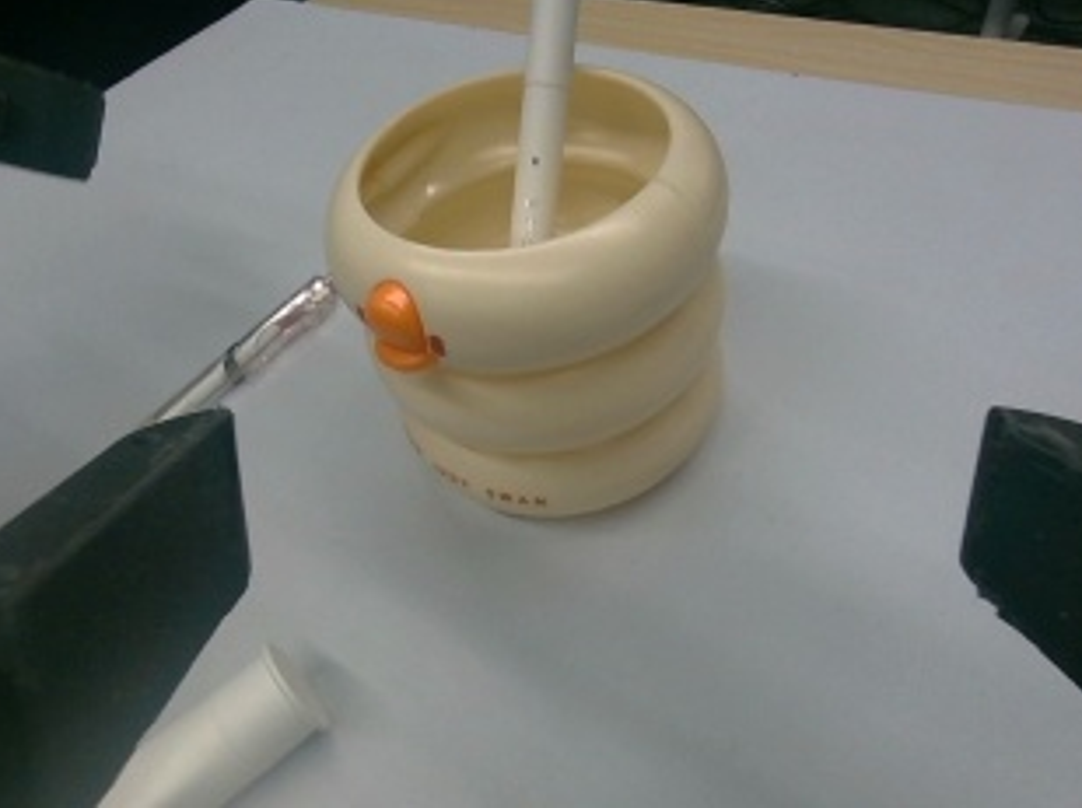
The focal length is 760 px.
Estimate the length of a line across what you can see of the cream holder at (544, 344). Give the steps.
True size ≈ 9.5 cm
Edges: (341, 293), (723, 293)
Size in the image = 723 - 341 = 382 px
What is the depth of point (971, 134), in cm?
31.6
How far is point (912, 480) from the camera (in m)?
0.219
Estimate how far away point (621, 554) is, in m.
0.219
